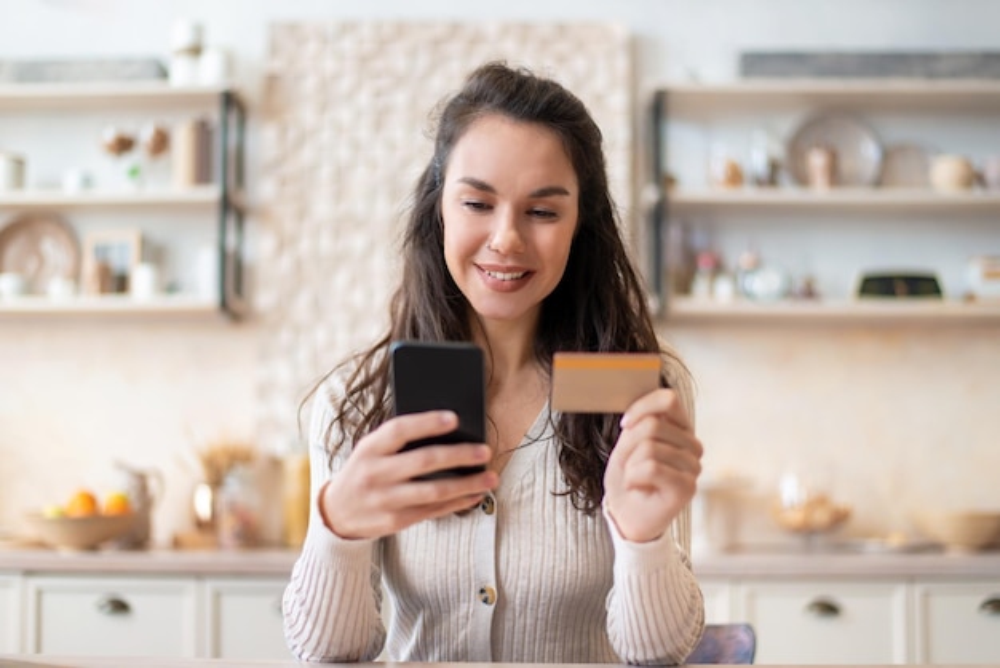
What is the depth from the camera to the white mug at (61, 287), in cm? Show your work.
Opposite edges: (46, 287), (76, 287)
Actual size across the view ~ 9.1 cm
Size in pixels = 76 - 46 = 30 px
Focal length ~ 1190 px
Distance from the camera = focal length * actual size / size in pixels = 1190 * 9.1 / 30 = 361.0 cm
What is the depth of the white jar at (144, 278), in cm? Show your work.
Opposite edges: (143, 261), (143, 299)
Actual size across the view ~ 11.4 cm
Size in pixels = 299 - 261 = 38 px
Distance from the camera = focal length * actual size / size in pixels = 1190 * 11.4 / 38 = 357.0 cm
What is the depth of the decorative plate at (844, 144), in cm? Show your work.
Opposite edges: (787, 149), (882, 149)
Actual size across the view ~ 29.3 cm
Size in pixels = 882 - 787 = 95 px
Distance from the camera = focal length * actual size / size in pixels = 1190 * 29.3 / 95 = 367.0 cm
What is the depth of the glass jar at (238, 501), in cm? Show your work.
Opposite edges: (239, 464), (238, 548)
Actual size across the view ~ 24.0 cm
Size in pixels = sqrt((239 - 238)**2 + (548 - 464)**2) = 84 px
Distance from the camera = focal length * actual size / size in pixels = 1190 * 24.0 / 84 = 340.0 cm
